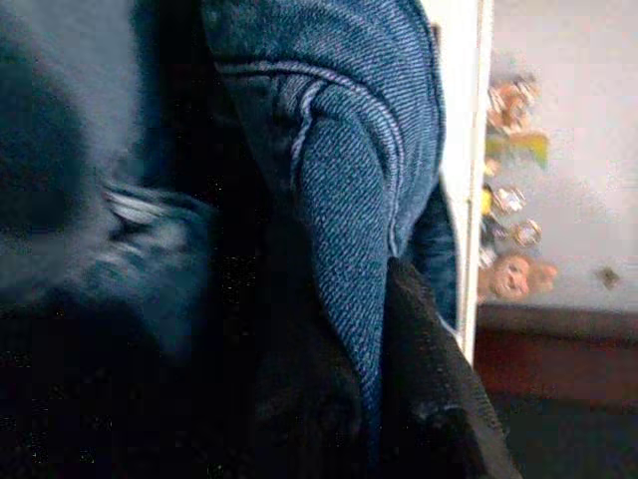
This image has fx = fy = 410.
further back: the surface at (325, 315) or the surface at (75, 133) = surface at (75, 133)
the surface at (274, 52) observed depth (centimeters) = 7.6
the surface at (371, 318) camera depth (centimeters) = 6.3
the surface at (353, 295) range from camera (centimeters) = 6.3
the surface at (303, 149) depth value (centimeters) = 7.0
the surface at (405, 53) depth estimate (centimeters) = 7.8
